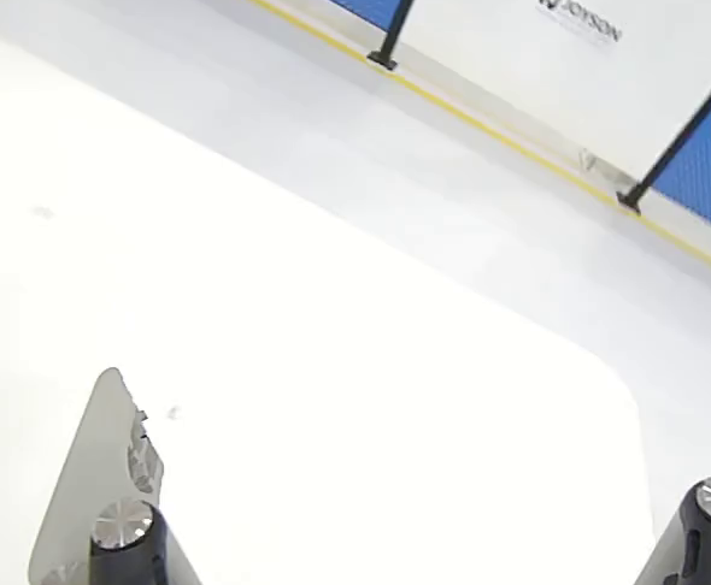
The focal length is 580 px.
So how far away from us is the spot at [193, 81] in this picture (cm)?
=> 204.1 centimetres.
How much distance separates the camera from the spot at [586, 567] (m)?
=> Its depth is about 0.318 metres.
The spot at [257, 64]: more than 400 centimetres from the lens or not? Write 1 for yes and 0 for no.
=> 0
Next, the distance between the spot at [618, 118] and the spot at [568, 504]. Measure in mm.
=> I get 2717 millimetres.
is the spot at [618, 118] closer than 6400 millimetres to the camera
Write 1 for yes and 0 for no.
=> 1
